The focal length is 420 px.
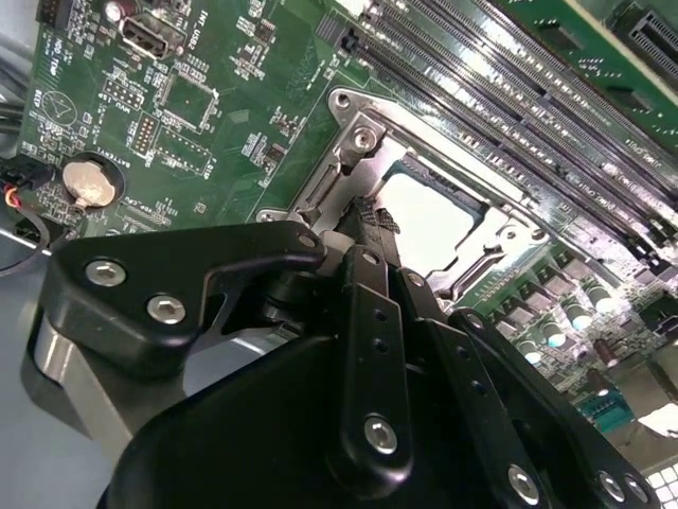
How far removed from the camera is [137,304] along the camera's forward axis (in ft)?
0.222

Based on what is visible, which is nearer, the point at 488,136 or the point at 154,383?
the point at 154,383

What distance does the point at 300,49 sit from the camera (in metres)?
0.135

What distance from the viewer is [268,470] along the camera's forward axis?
5.7cm

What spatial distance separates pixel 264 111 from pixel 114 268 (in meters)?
0.093

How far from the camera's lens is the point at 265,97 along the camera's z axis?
5.69 inches

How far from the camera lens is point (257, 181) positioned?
0.163 meters

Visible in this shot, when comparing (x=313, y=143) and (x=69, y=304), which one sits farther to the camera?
(x=313, y=143)

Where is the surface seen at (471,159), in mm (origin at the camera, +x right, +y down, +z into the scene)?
(48, -33, 151)

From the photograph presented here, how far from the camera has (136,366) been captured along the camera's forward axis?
67 mm

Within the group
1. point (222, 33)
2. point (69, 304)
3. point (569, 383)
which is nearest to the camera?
point (69, 304)

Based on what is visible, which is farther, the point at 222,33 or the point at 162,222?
the point at 162,222

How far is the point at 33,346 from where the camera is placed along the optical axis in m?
0.073

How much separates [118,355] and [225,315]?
3.1 centimetres

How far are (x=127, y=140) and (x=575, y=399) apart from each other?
249mm

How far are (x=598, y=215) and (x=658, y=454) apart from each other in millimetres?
126

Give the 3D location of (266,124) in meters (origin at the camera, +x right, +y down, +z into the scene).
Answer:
(-0.025, -0.046, 0.150)

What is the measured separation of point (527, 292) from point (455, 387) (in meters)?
0.117

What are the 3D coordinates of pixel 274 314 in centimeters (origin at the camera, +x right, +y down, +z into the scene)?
(-1.6, 1.6, 10.7)

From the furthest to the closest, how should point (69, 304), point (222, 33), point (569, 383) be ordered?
point (569, 383), point (222, 33), point (69, 304)

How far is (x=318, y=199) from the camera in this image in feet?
0.522

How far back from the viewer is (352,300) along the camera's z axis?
0.304ft

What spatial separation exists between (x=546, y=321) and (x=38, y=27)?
0.237 meters
